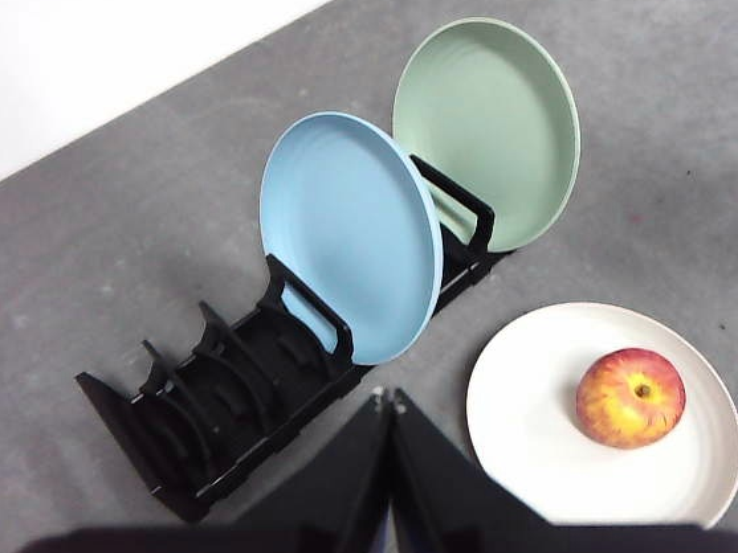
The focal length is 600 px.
What's the distance to the cream yellow plate at pixel (538,408) from the camera position?
1) 0.224 m 2) 0.487 m
Answer:
2)
What's the distance to the blue plate at pixel (346,234) from the camera position?
1) 0.717 m 2) 0.501 m
Answer:
2)
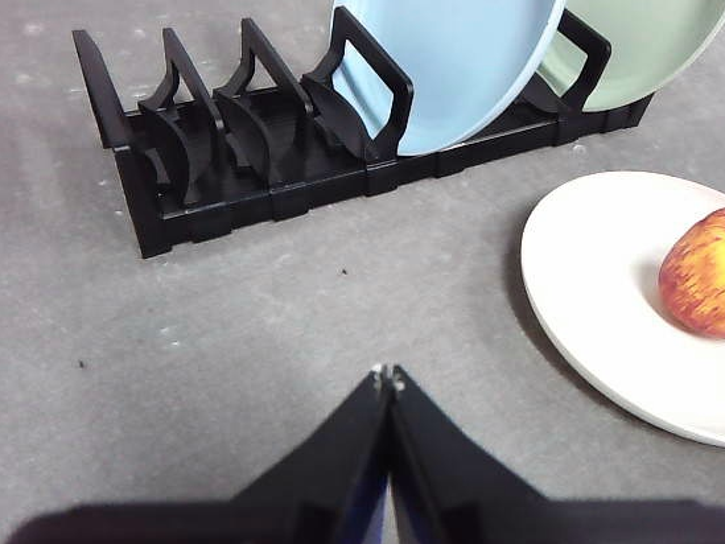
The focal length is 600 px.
What's the distance to the plate at pixel (616,291) from the camera position?
1) 0.369 m 2) 2.703 m 3) 1.392 m 4) 0.717 m
Answer:
1)
What's the distance to the point at (194,107) from the camera position?
1) 0.204 m 2) 0.415 m 3) 0.844 m
Answer:
2)
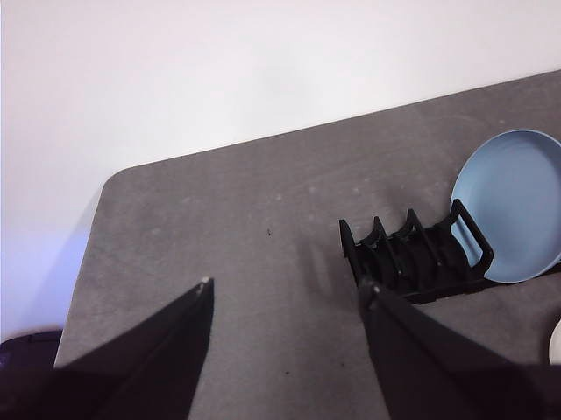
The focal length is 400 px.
What's the distance to the point at (292,43) from the camera position?
1) 0.758 m 2) 0.482 m 3) 0.307 m
Answer:
1)
What's the distance to the point at (179,264) from the camera position?
1) 0.678 m 2) 1.487 m 3) 2.203 m 4) 1.004 m
Answer:
1)
